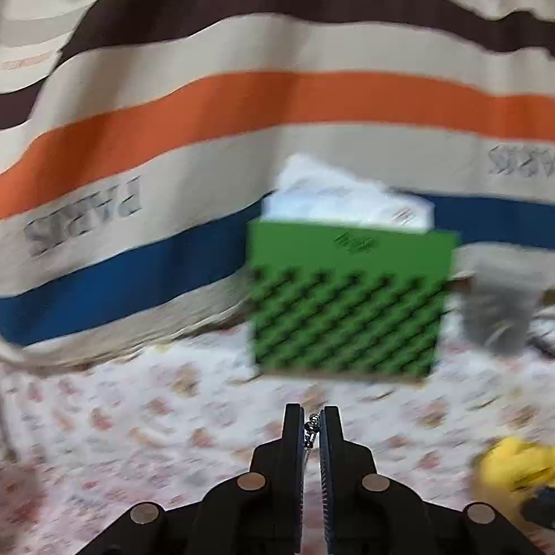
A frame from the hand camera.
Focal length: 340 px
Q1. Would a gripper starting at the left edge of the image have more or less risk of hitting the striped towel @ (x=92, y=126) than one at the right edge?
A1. more

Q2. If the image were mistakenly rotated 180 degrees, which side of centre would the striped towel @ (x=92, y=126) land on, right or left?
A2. right

